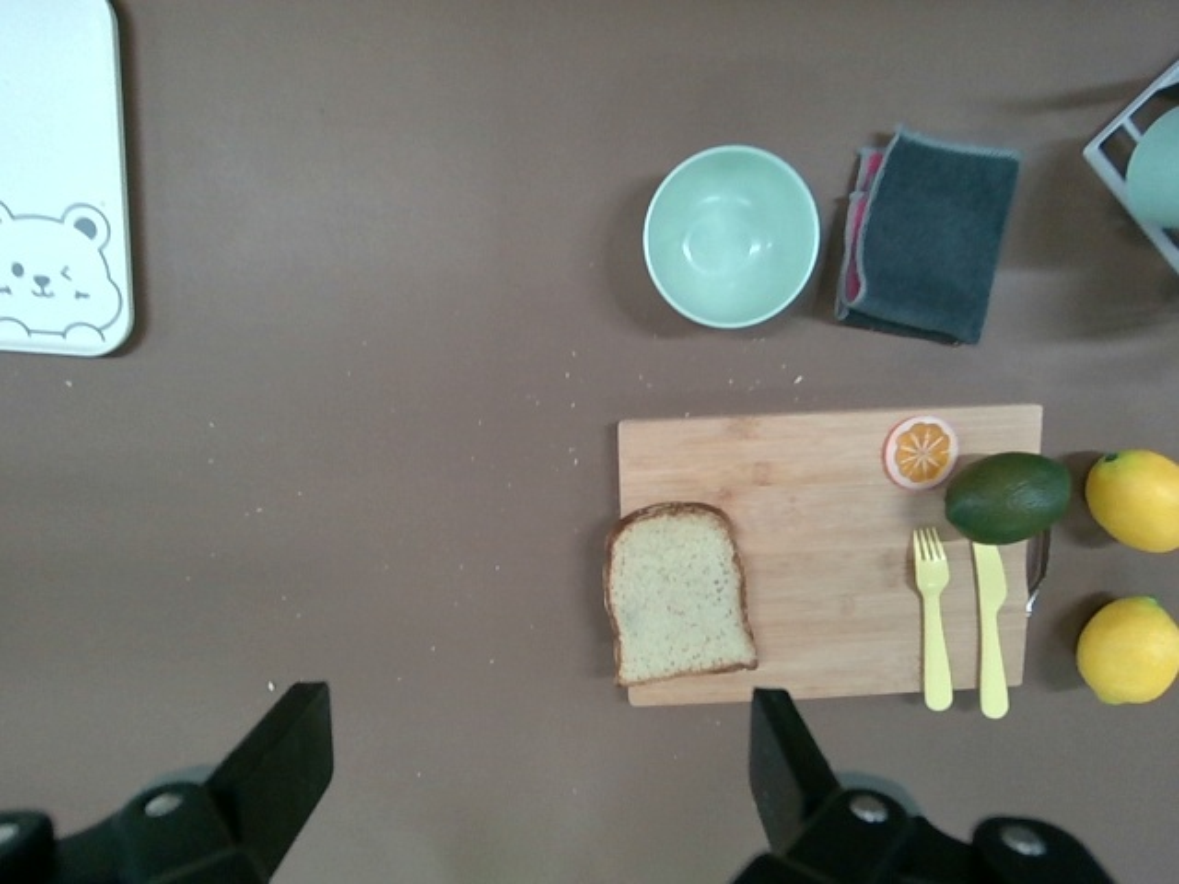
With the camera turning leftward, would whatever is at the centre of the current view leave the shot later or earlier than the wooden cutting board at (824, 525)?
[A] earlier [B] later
[B] later
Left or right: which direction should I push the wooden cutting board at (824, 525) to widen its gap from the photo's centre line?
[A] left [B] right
[B] right
